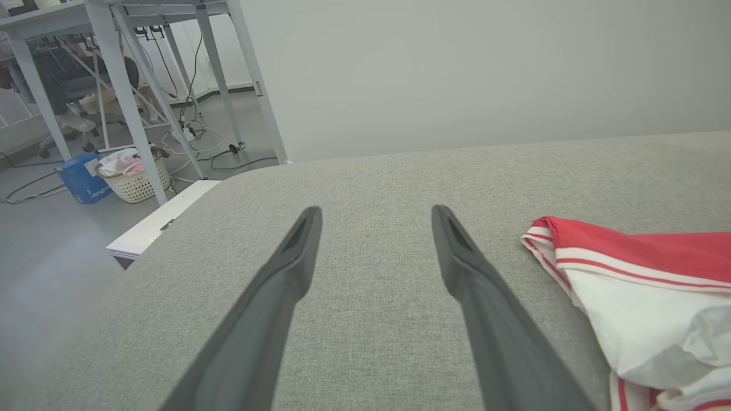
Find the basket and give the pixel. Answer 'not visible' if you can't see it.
column 135, row 182
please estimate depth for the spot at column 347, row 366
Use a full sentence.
The spot at column 347, row 366 sits 19.4 cm from the camera.
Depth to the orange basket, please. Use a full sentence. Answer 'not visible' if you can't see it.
not visible
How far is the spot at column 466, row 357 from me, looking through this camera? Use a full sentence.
The picture puts the spot at column 466, row 357 at a depth of 18.7 cm.
